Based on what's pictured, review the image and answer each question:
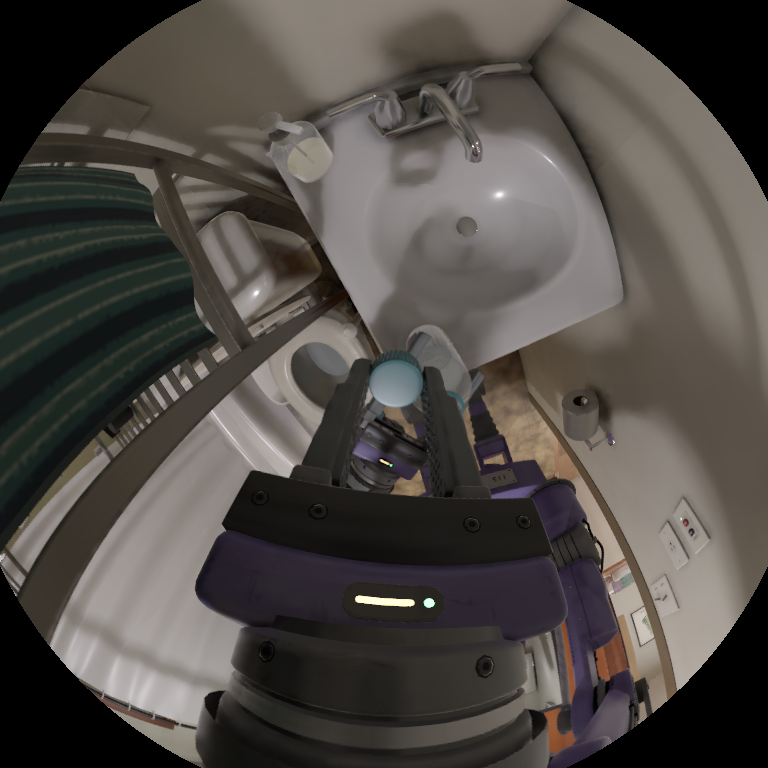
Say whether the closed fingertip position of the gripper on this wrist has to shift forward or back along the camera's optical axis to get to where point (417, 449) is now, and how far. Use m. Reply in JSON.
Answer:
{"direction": "forward", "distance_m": 0.110}

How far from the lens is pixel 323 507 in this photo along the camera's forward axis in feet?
0.178

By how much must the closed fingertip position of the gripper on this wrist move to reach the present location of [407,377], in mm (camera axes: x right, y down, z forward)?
(6, 3, -16)

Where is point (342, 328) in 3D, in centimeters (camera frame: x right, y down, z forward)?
(-9.5, -12.7, 57.2)

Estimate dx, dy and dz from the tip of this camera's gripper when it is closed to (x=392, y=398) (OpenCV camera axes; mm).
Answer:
(-3, 16, -8)

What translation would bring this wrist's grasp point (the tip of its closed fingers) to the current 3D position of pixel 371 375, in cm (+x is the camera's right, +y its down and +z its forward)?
(-1.6, 0.2, -1.5)

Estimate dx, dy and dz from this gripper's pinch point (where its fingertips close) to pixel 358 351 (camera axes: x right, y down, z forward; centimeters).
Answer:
(-8.8, -9.5, 62.7)

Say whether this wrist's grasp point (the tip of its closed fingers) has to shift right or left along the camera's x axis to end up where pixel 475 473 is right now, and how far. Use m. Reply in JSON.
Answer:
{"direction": "right", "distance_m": 0.024}

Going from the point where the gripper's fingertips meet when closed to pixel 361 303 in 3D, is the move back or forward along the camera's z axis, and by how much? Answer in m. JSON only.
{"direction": "forward", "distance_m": 0.180}

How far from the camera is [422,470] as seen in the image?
2.504 ft

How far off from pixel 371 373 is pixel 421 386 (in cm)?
3.1

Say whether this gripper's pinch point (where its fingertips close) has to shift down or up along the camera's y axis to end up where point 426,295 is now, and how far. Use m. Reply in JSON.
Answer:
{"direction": "up", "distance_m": 0.126}

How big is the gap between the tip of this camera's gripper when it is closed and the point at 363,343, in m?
0.662

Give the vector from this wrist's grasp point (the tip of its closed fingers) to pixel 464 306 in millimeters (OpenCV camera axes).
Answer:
(112, -109, 189)

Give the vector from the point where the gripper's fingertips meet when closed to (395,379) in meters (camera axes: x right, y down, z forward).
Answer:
(-0.001, 0.004, -0.015)

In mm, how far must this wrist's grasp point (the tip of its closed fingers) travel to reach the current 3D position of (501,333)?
264

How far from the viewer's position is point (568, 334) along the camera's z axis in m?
0.591

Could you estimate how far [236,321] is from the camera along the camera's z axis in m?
0.170

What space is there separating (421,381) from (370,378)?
1.21 inches

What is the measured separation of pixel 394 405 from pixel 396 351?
0.112 ft
